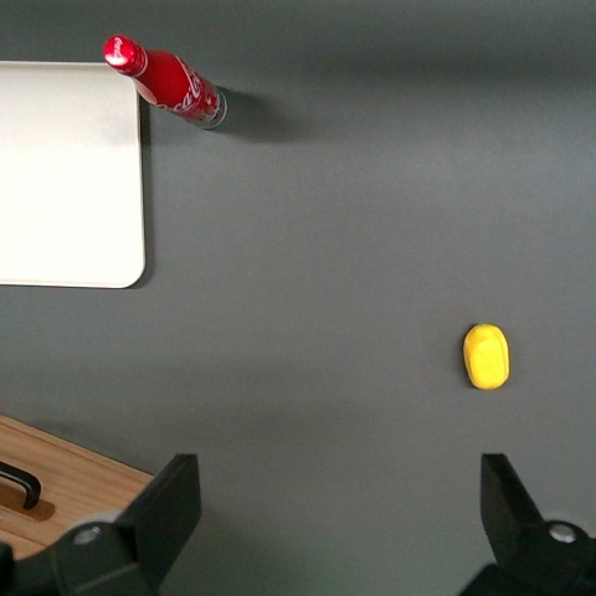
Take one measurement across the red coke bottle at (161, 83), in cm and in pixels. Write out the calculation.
True size: about 5.0 cm
Edges: (149, 100), (180, 59)
Apparent size = sqrt((180 - 149)^2 + (100 - 59)^2) = 51 px
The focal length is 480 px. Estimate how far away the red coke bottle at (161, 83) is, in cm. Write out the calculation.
Depth = focal length * true size / apparent size = 480 * 5.0 / 51 = 47.1 cm
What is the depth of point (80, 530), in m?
0.098
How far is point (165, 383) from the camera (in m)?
0.615
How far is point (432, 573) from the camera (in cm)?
64.0
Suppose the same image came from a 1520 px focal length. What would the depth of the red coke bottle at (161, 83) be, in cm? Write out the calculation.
Depth = focal length * true size / apparent size = 1520 * 5.0 / 51 = 149.0 cm
